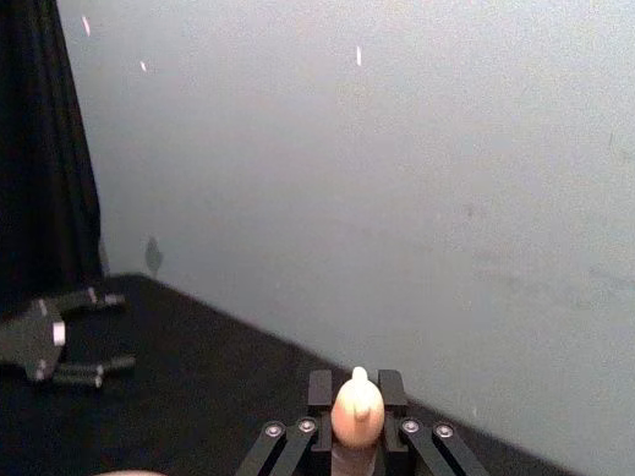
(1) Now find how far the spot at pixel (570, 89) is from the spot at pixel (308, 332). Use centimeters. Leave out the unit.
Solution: 41.7
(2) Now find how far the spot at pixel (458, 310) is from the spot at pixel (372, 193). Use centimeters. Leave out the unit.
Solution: 14.7
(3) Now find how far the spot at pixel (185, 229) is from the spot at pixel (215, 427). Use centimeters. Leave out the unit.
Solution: 38.3
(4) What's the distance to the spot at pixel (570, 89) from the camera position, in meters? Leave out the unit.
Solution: 0.352
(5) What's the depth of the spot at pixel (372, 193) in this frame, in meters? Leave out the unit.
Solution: 0.507
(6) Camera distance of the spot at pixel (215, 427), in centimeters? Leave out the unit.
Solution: 48.8
